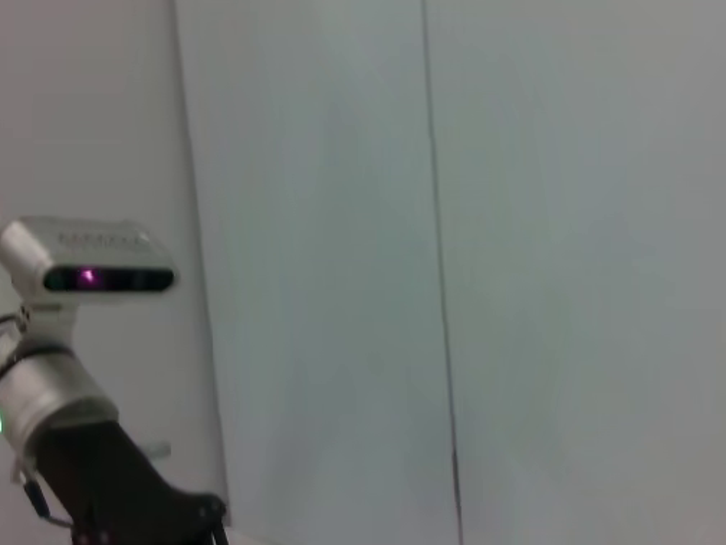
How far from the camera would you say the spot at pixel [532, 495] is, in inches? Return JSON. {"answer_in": 25.0}
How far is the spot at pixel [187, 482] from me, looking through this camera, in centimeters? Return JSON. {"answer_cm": 100.7}
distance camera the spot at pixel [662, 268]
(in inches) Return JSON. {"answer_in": 21.0}
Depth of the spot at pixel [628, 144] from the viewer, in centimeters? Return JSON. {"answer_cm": 54.3}
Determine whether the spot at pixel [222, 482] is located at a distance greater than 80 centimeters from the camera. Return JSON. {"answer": true}
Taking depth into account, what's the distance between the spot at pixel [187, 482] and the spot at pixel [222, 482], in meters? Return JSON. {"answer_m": 0.046}
